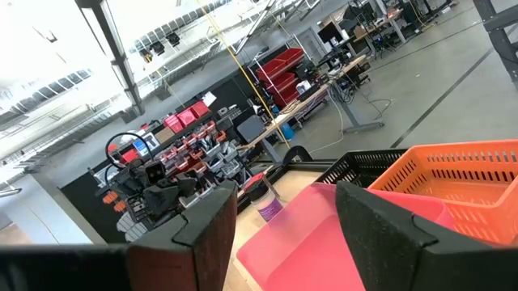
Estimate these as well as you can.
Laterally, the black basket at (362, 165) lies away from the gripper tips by one hundred eighty-five millimetres to the right.
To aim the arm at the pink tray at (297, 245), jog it fifty-three millimetres to the right and two hundred sixty-two millimetres down.
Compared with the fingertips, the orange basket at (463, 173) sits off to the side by two hundred fifty-one millimetres to the right.
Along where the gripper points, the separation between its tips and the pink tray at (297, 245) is two hundred sixty-six millimetres.
